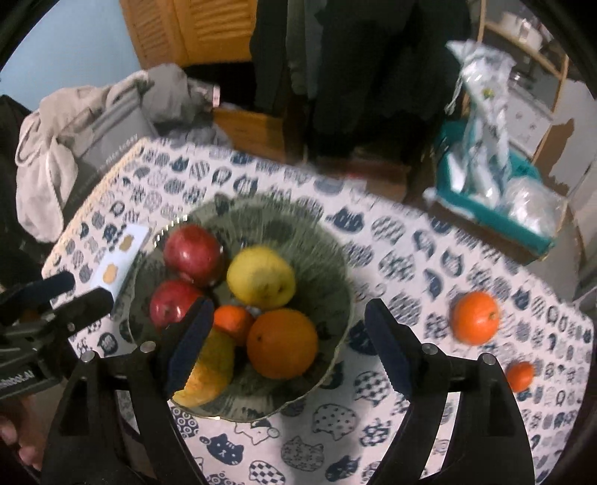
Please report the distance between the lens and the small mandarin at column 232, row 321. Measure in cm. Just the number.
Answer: 20.0
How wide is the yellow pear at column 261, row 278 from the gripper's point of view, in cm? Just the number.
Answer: 6.5
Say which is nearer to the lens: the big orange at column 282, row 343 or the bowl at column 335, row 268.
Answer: big orange
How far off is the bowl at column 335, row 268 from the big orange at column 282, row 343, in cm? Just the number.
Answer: 9.3
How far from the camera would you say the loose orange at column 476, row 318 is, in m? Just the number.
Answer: 0.166
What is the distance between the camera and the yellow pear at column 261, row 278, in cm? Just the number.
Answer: 19.5
